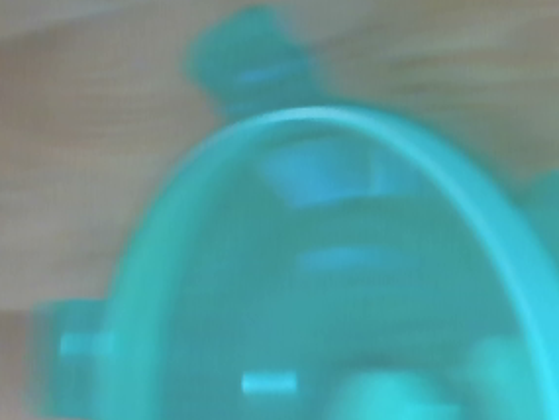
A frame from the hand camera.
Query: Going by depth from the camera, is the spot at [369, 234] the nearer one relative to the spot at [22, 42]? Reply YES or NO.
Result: YES
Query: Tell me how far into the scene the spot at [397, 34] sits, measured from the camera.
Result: 298 millimetres
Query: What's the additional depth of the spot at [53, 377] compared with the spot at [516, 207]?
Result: 142 millimetres
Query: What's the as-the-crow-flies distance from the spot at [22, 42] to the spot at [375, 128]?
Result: 192 millimetres
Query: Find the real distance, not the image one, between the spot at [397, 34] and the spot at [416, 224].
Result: 52 millimetres
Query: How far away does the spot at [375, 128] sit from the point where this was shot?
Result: 283 millimetres
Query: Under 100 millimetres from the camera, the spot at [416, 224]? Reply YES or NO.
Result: NO
